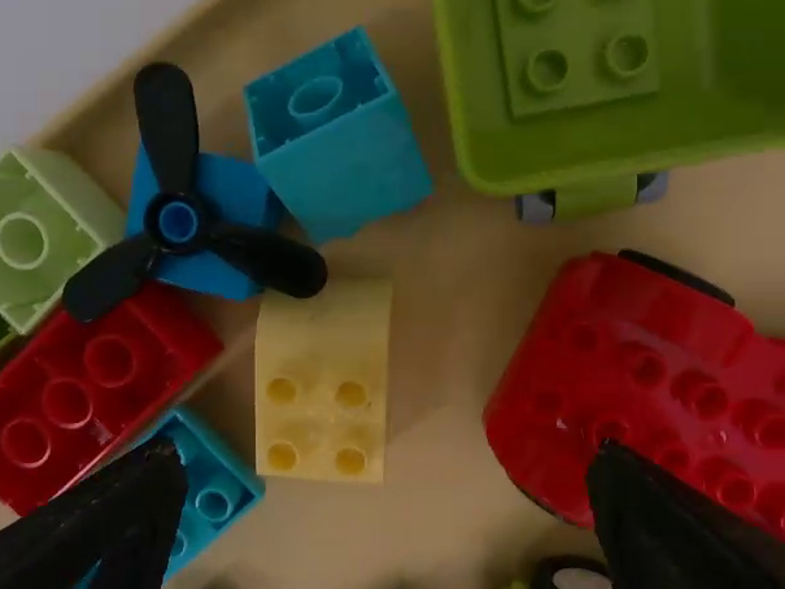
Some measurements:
**Which sideways nudge to the blue propeller block at [178, 221] is the risky one with the pale yellow block at [322, 382] nearby, right or left from the camera's view?**
right

**If a cloth were dragged sideways across the view toward the left, which would be the final one it met, the red brick at [77, 401] or the pale yellow block at [322, 382]?**
the red brick

**Sorting by position in the frame with the highest in the image listed first, which of the teal block at [341, 142] or the pale yellow block at [322, 382] comes first?**
the teal block

**To nest the teal block at [341, 142] onto the red brick at [77, 401], which horizontal direction must the teal block at [341, 142] move as the camera sees it: left or right?**
left

**Which sideways nudge to the teal block at [341, 142] is the risky one with the blue propeller block at [178, 221] nearby, left or right from the camera's view?**
left

